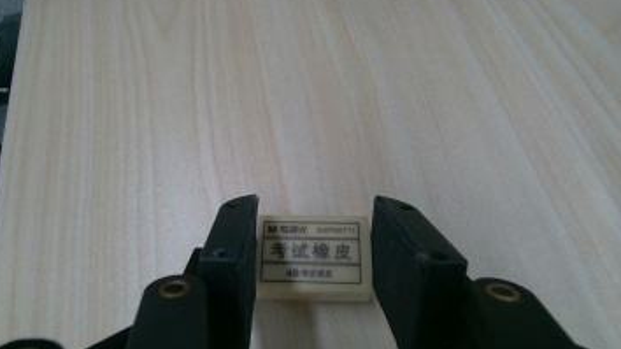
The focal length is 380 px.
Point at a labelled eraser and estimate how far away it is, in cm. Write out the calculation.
Position in the image: (314, 260)
Opposite edges: (314, 218), (314, 300)
Size in pixels = 300 − 218 = 82 px
True size ≈ 2.3 cm
Depth = focal length × true size / size in pixels = 380 × 2.3 / 82 = 10.7 cm
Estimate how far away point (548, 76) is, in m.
0.139
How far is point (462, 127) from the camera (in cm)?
13.4
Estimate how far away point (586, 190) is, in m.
0.121
